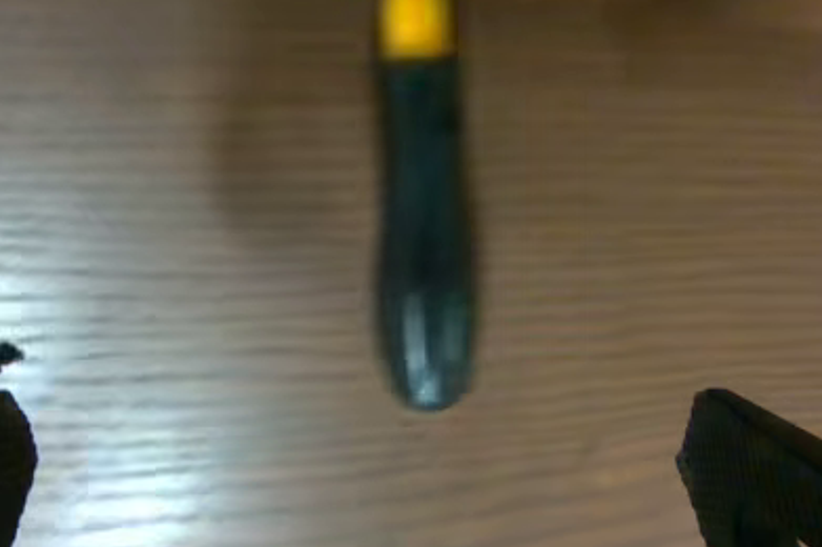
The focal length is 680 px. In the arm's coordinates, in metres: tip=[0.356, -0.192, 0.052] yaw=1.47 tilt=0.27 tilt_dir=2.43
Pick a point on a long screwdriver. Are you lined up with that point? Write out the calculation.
Long screwdriver: pixel (425, 276)
Where the gripper would land: (308, 292)
Offset right in the picture ≈ 0.023 m
Offset up in the picture ≈ 0.007 m
Picture right, in the arm's axes = (cos(yaw), sin(yaw)) = (cos(1.47), sin(1.47)) = (0.101, 0.995)
Picture up, in the arm's axes = (-sin(yaw), cos(yaw)) = (-0.995, 0.101)
Move = offset right × picture right + offset up × picture up = 0.023 × (0.101, 0.995) + 0.007 × (-0.995, 0.101) = (-0.005, 0.024) m
Target = tip + move = (0.356, -0.192) + (-0.005, 0.024) = (0.351, -0.168) m
Distance to move = √((-0.005)² + 0.024²) = 0.025 m
Lined up (within 0.02 m)? 0.025 ≥ 0.02, so no
